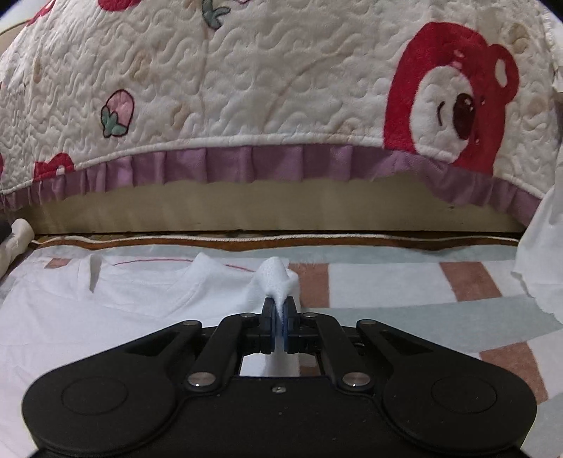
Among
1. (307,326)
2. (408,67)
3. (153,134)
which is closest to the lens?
(307,326)

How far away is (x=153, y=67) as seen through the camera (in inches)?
9.58

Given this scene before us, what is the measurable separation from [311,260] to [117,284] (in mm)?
235

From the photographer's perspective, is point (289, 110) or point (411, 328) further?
point (289, 110)

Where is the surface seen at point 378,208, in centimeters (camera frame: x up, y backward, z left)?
(4.4, -31.2, -12.6)

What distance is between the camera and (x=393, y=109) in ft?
0.742

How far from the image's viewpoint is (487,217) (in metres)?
0.287

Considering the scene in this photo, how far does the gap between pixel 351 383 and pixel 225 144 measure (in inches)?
11.30

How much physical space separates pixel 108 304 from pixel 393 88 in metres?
0.384

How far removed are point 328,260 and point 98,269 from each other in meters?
0.300

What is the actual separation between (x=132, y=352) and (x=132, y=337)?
0.172 meters

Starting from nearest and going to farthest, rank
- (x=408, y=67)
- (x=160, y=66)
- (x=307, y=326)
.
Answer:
(x=307, y=326) < (x=408, y=67) < (x=160, y=66)

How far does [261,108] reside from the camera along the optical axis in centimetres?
26.2

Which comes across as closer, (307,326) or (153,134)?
(307,326)

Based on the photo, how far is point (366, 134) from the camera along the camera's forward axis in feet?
0.837

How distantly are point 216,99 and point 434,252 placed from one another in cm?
31.8

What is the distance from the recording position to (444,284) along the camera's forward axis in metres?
0.239

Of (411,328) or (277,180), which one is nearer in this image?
(411,328)

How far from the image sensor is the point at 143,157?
1.016ft

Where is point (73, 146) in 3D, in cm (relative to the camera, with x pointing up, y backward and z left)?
(15.9, -31.1, 33.4)

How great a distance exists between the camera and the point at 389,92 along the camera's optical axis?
0.730ft

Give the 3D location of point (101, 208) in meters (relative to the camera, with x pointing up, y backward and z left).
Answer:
(0.061, -0.374, 0.302)

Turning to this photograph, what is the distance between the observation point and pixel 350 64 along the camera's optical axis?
8.75 inches
